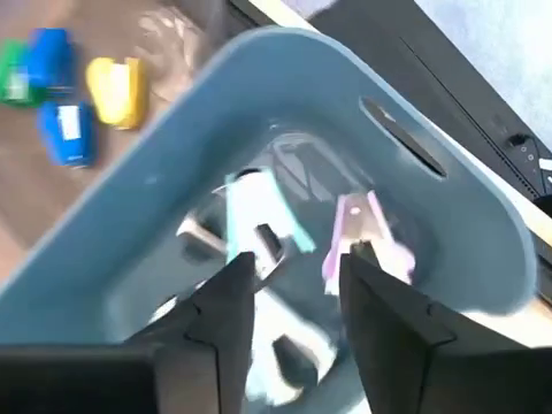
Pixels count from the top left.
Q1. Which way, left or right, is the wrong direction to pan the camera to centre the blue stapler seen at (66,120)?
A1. right

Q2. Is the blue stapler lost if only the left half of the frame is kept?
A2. no

